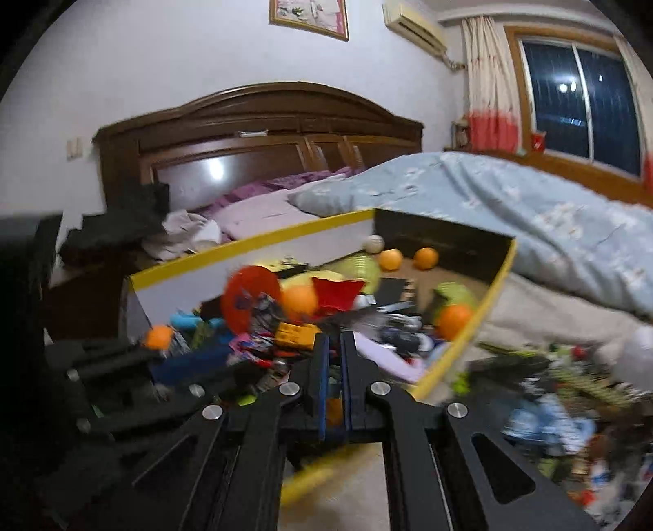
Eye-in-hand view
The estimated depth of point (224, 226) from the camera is 683 mm.
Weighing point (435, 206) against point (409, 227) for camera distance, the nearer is point (409, 227).
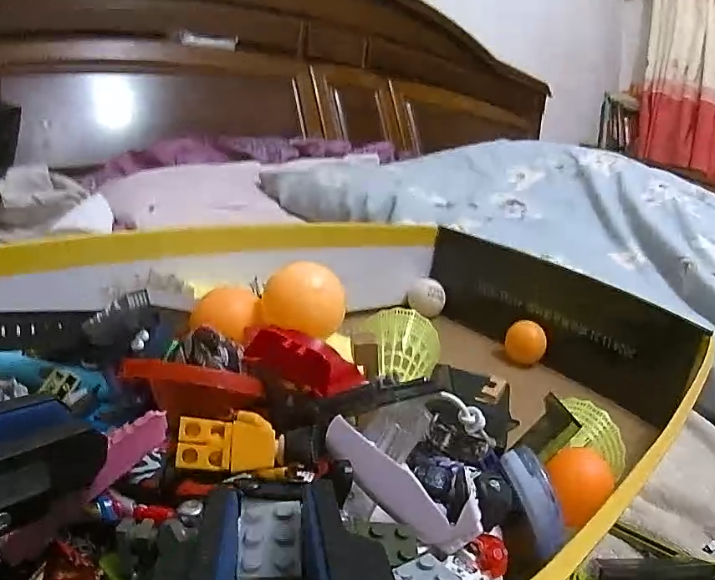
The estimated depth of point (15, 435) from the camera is 99 mm.
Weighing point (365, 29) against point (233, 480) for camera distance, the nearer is point (233, 480).
